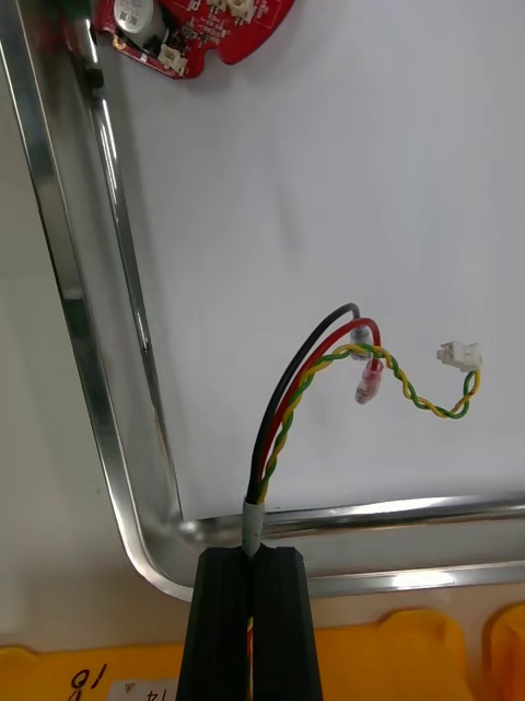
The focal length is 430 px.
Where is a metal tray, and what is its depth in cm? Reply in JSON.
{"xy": [62, 113], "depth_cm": 16.2}
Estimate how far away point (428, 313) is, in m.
0.195
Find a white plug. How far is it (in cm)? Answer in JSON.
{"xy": [465, 358], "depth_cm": 19.8}
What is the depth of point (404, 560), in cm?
20.1
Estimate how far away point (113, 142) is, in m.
0.184
